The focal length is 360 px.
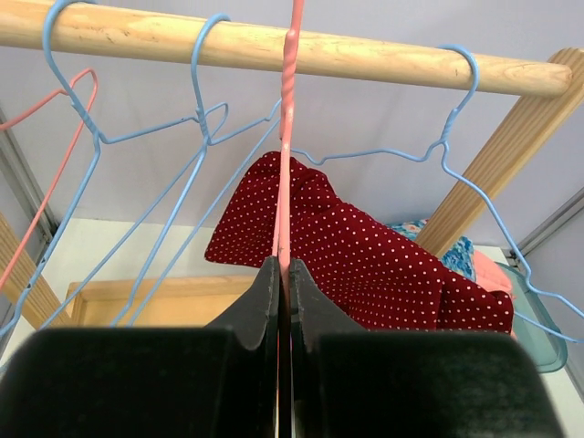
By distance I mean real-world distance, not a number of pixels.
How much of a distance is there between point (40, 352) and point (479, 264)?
854mm

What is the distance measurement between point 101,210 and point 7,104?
0.265 meters

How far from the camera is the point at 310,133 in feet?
2.110

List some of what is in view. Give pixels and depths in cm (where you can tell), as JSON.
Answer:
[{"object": "blue hanger", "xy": [446, 130]}, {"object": "wooden rail", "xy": [275, 41], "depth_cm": 22.0}]

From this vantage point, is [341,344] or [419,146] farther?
[419,146]

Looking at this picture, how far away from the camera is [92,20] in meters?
0.194

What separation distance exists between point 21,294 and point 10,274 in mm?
35

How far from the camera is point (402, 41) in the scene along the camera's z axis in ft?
1.750

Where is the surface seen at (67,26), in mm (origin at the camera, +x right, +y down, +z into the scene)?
(-123, -107, 191)

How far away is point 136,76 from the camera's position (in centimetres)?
53.6

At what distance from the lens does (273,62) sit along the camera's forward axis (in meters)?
0.224

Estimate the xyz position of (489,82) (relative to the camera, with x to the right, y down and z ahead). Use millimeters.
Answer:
(148, -105, 266)

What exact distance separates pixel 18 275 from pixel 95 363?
1.489ft

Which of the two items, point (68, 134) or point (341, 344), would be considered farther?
point (68, 134)

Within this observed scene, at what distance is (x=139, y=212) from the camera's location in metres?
0.777

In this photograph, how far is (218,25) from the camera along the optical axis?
0.215m

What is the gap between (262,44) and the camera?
0.218 metres

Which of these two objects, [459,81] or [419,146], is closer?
[459,81]
